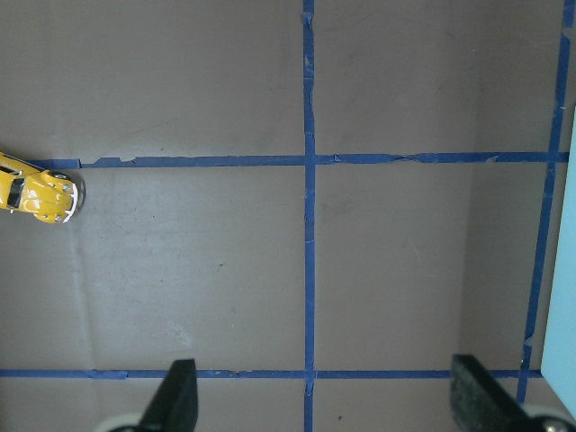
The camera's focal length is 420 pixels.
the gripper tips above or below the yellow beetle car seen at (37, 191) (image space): below
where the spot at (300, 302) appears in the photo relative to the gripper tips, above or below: above
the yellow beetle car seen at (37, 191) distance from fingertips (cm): 36
